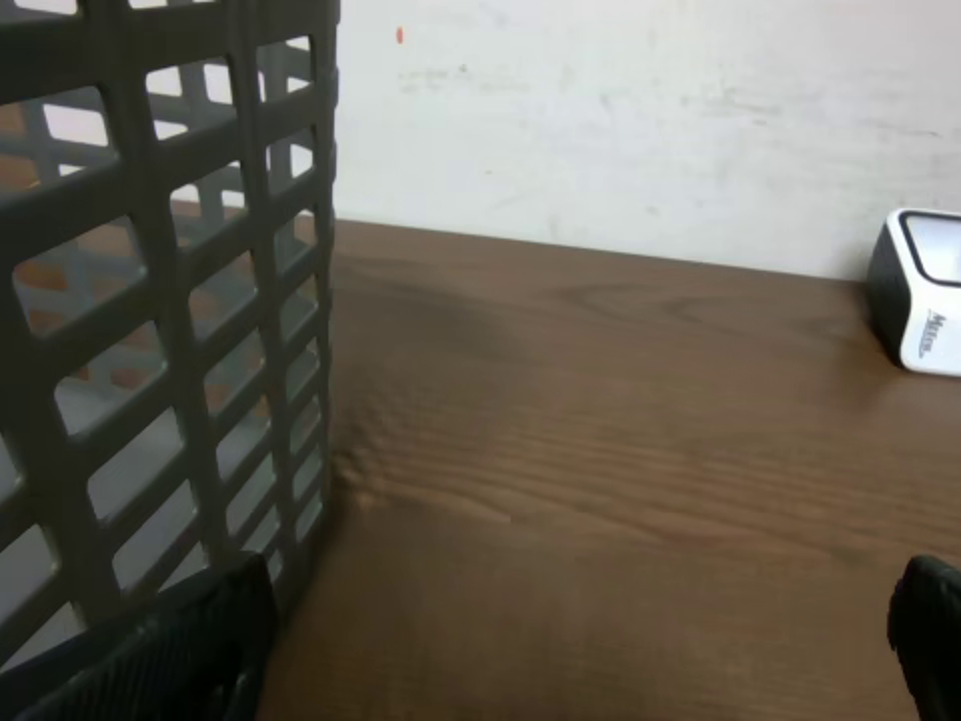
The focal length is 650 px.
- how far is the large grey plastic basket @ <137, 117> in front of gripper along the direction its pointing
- 56 mm
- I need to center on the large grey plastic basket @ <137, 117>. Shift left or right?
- Left
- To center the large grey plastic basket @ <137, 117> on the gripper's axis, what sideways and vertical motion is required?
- Left 81 mm, up 60 mm
